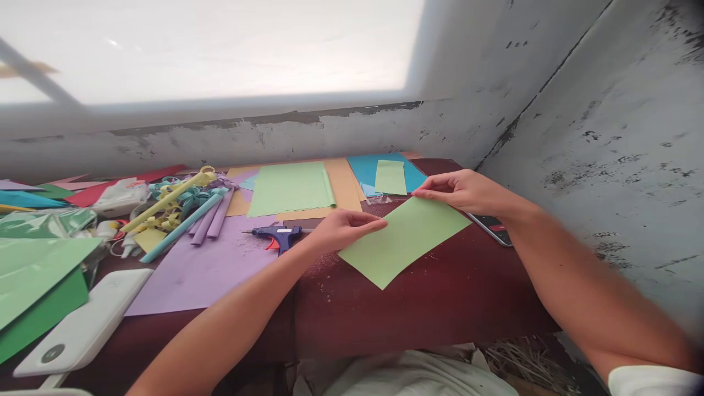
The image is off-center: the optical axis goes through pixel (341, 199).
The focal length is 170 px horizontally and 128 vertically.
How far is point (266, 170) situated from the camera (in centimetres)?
60.8

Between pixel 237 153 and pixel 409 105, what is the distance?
65.4 cm

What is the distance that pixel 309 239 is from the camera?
0.852 feet

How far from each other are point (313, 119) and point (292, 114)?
67 mm

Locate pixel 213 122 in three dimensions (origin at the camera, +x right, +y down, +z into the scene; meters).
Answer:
(-0.410, -0.327, 0.556)

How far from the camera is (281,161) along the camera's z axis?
0.71 meters

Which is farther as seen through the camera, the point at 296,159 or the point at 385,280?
the point at 296,159

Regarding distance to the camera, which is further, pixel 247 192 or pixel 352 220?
pixel 247 192

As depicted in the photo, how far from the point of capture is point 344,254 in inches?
11.91

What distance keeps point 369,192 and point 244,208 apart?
336 millimetres

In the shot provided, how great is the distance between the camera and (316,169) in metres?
0.58

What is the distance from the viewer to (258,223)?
16.25 inches

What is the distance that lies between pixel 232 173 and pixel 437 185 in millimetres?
641

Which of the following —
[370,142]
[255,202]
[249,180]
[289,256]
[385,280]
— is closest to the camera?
[289,256]

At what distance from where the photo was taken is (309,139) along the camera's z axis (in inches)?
25.42

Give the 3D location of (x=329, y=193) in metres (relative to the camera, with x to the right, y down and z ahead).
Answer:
(-0.034, -0.024, 0.477)

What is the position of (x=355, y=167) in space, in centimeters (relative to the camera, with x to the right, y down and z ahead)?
(4.8, -14.5, 58.4)

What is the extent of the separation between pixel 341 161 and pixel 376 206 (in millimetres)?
295

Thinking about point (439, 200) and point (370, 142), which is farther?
point (370, 142)

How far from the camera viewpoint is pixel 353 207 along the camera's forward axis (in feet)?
1.43

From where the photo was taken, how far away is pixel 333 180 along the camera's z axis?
525 millimetres

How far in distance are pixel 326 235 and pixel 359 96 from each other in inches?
22.32

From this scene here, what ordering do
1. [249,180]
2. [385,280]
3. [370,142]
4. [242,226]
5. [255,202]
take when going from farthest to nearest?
[370,142] > [249,180] > [255,202] > [242,226] > [385,280]
